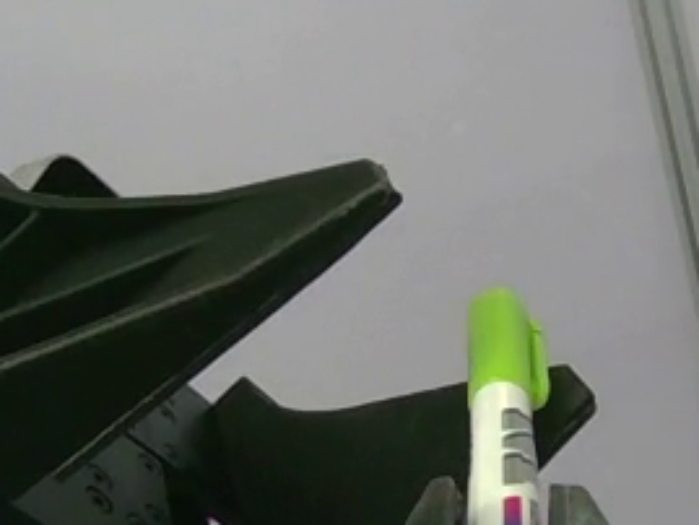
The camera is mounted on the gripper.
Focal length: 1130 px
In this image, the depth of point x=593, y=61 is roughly 36.6 inches.
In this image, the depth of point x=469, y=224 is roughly 33.9 inches.
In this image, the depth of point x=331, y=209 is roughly 7.2 inches.
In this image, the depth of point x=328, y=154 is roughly 32.3 inches.
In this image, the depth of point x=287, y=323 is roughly 31.2 inches.
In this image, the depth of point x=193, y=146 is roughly 30.6 inches.
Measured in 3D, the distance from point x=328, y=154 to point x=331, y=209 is 25.2 inches.
